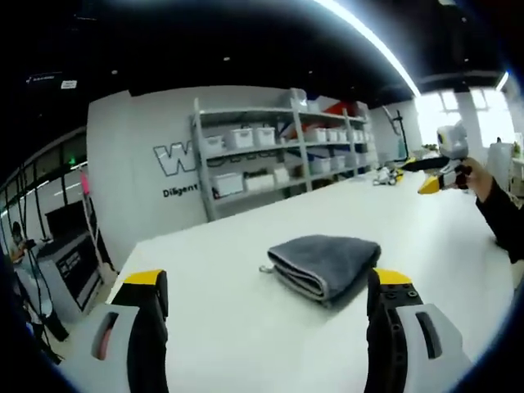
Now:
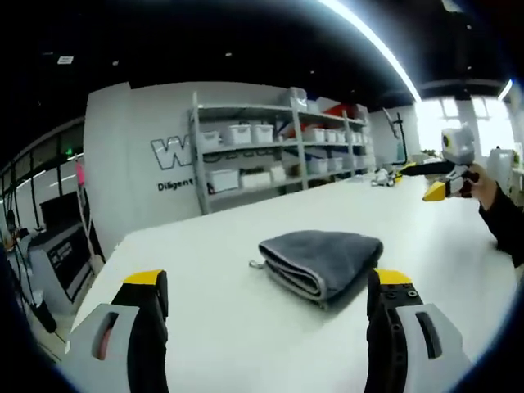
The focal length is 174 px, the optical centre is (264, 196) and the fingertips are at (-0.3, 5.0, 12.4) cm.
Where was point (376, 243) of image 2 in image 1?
[374, 247]
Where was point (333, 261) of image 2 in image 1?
[337, 263]
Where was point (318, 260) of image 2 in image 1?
[323, 263]
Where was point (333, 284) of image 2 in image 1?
[335, 285]
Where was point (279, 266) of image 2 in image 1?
[287, 270]
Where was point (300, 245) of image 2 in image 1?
[305, 251]
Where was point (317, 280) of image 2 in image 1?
[320, 282]
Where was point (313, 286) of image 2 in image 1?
[317, 287]
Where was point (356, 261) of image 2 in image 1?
[356, 263]
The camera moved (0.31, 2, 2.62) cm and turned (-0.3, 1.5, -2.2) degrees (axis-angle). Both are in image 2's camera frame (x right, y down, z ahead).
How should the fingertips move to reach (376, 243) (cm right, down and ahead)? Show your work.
Same point in image 1: (374, 247)
Lens distortion: too large to triangulate
Estimated depth ≈ 23.9 cm
Right of the camera ≈ 18.6 cm
Down from the camera ≈ 7.9 cm
From the fingertips = (right, down, depth) − fingertips = (18.6, 7.9, 23.9) − (-0.3, 5.0, 12.4) = (18.9, 2.9, 11.5) cm
Between the fingers? no
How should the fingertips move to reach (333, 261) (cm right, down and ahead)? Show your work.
Same point in image 1: (337, 263)
Lens distortion: too large to triangulate
Estimated depth ≈ 23.2 cm
Right of the camera ≈ 10.3 cm
Down from the camera ≈ 9.8 cm
From the fingertips = (right, down, depth) − fingertips = (10.3, 9.8, 23.2) − (-0.3, 5.0, 12.4) = (10.6, 4.8, 10.8) cm
Between the fingers? no
